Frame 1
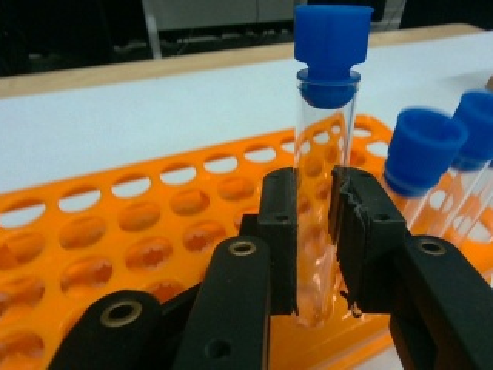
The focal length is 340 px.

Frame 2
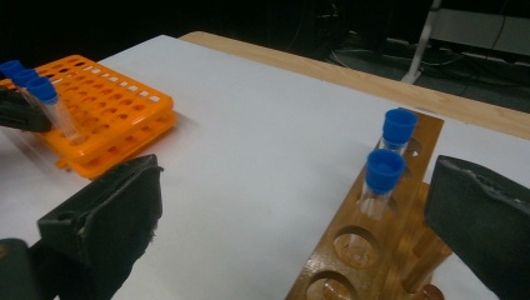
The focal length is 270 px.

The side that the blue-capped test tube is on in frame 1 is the right.
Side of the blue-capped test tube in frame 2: left.
